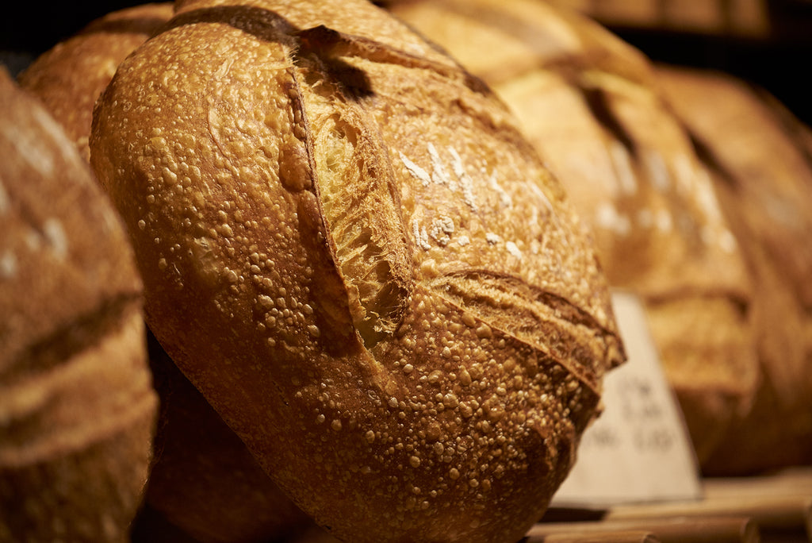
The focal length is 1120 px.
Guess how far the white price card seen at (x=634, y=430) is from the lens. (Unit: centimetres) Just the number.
52.2
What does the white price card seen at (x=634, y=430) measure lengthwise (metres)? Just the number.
0.095
